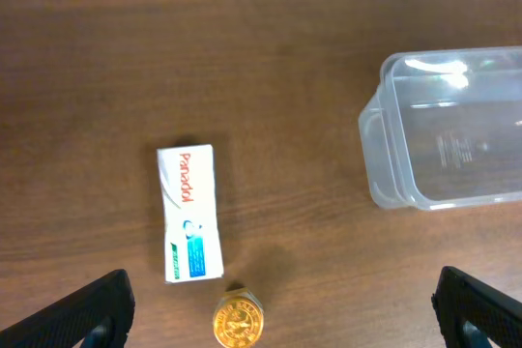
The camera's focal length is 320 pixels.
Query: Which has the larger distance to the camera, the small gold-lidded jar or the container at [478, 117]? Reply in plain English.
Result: The container is more distant.
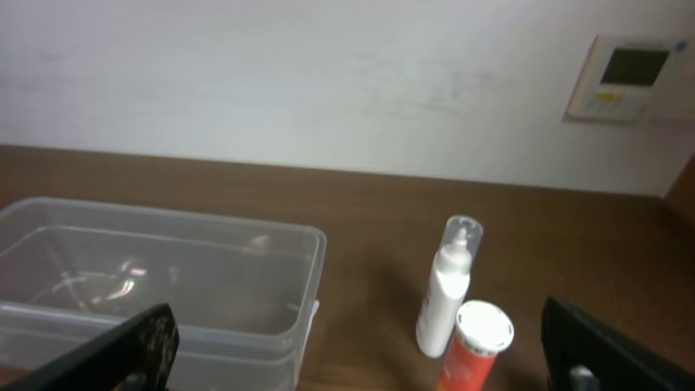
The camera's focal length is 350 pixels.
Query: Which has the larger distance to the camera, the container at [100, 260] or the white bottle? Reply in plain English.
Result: The container is more distant.
